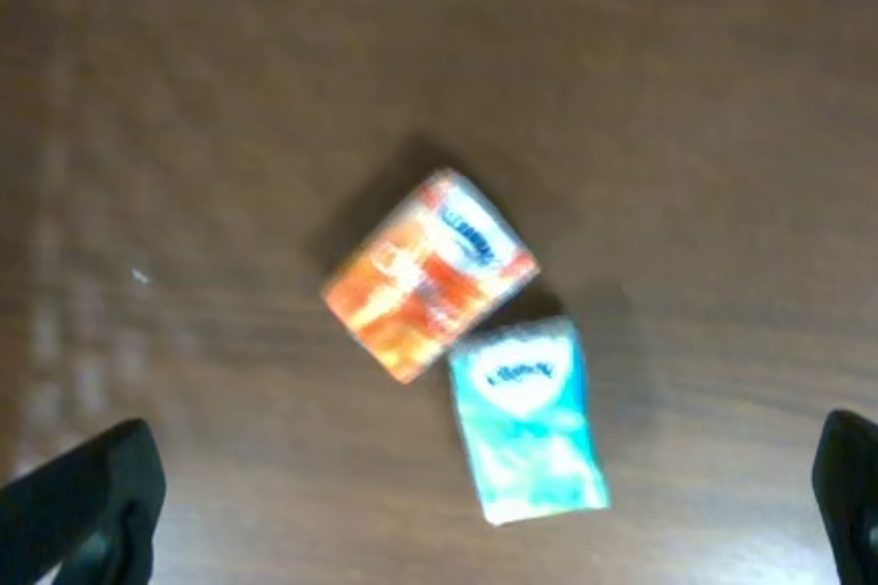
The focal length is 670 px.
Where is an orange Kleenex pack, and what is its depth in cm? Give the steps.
Location: (443, 260)
Opposite edges: (357, 339), (496, 214)
Span in the image = √((496 − 357)² + (339 − 214)²) = 187 px
Physical span ≈ 7.7 cm
Distance from the camera = focal length × physical span ÷ span in the image = 670 × 7.7 ÷ 187 = 27.6 cm
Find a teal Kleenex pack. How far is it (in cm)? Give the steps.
Location: (516, 367)
Opposite edges: (509, 329), (544, 514)
Span in the image = √((544 − 509)² + (514 − 329)²) = 188 px
Physical span ≈ 7.7 cm
Distance from the camera = focal length × physical span ÷ span in the image = 670 × 7.7 ÷ 188 = 27.4 cm
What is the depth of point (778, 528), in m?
0.297
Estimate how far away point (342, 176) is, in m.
0.292
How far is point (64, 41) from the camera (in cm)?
29.3
